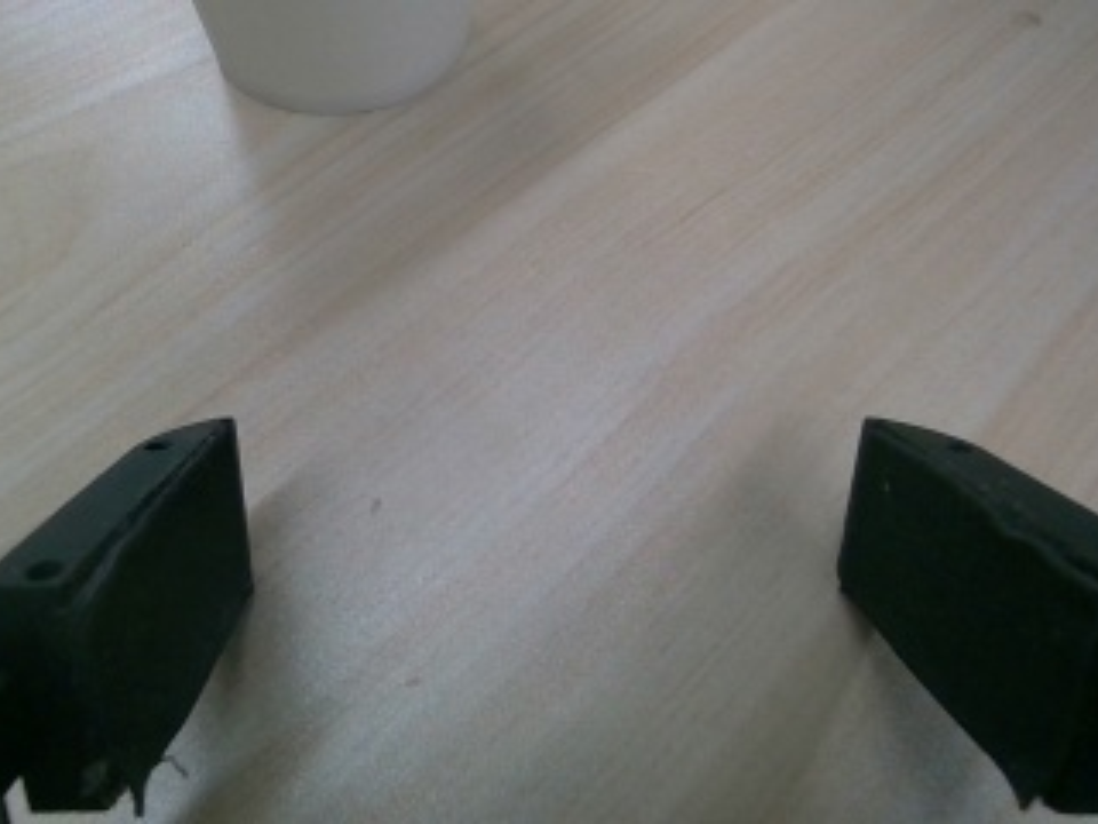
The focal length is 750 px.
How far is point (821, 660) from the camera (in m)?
0.10
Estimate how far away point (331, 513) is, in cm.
11.2
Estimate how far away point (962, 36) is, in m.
0.17
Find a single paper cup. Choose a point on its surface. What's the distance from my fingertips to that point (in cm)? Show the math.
Where the fingertips would meet: pixel (533, 462), depth ≈ 11.4 cm
Single paper cup: pixel (334, 46), depth ≈ 15.2 cm
Forward = object depth − fingertip depth = 15.2 − 11.4 = 3.8 cm
Right of the fingertips ≈ -3.8 cm
Down from the fingertips ≈ -8.3 cm
Distance = √(forward² + right² + down²) = √(3.8² + (-3.8)² + (-8.3)²) = 9.9 cm
